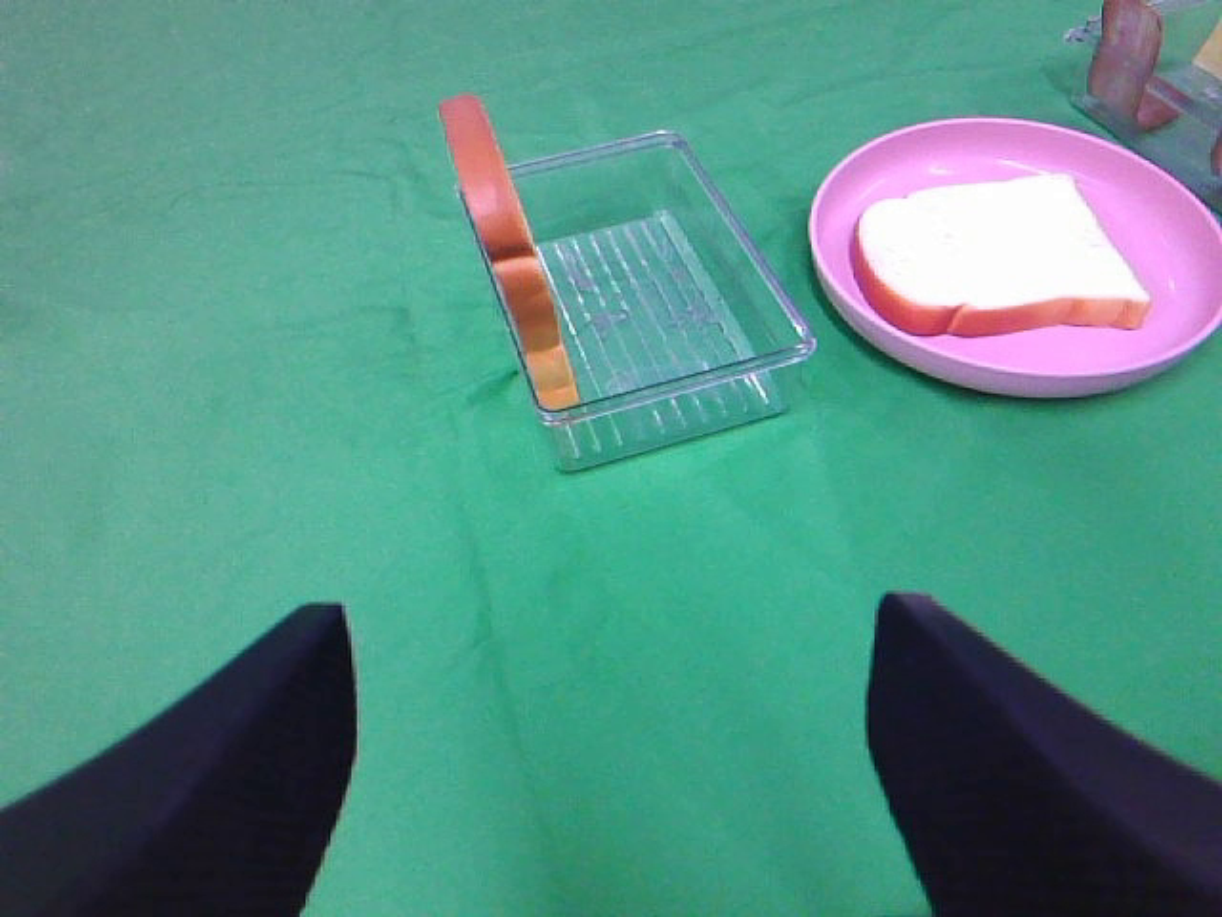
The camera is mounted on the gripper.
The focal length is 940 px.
<question>Does the bread slice at pixel (974, 258) have to shift right or left so it's in the horizontal middle of the photo?</question>
<answer>left</answer>
<question>In terms of width, is the bread slice at pixel (974, 258) smaller than 30 centimeters? True or false?</question>
<answer>true</answer>
<question>Keeping the camera still, which direction would the plate at pixel (1152, 218) have to move to be centred left-to-right in the image? Answer left or right.</question>
<answer>left</answer>
